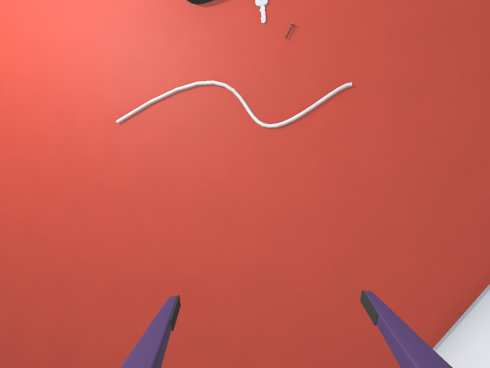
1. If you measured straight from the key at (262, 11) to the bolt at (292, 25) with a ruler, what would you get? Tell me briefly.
Around 5.3cm.
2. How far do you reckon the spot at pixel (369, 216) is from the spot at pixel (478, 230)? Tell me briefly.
Straight line: 14.7cm.
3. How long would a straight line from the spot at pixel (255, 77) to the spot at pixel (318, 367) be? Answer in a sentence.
That's roughly 47.2cm.
